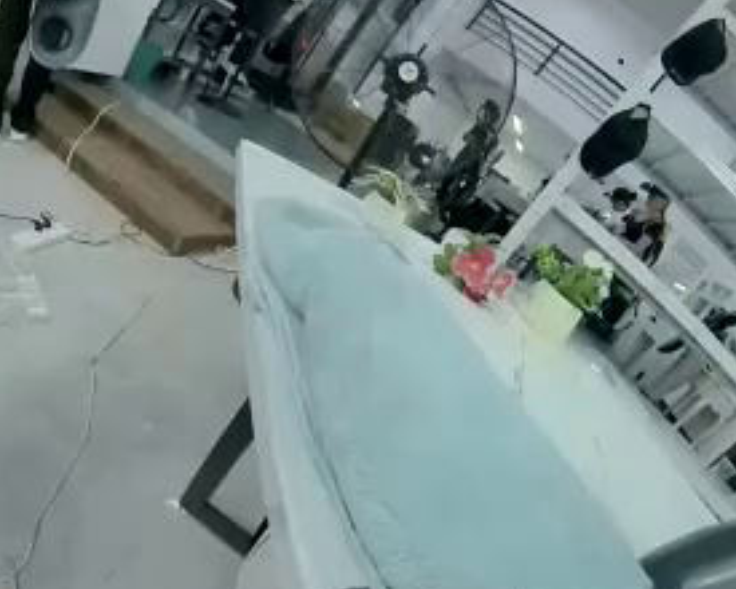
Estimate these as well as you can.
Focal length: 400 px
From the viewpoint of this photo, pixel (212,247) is 1880 mm away.
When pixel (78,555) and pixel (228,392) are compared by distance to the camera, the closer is pixel (78,555).
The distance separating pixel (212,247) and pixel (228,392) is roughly 889 mm.
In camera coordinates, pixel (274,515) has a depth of 134 mm.
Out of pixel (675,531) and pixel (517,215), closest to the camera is pixel (675,531).
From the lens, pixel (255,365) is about 201 mm away.
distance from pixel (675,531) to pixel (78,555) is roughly 985 mm
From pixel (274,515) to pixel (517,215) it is 2775 mm.
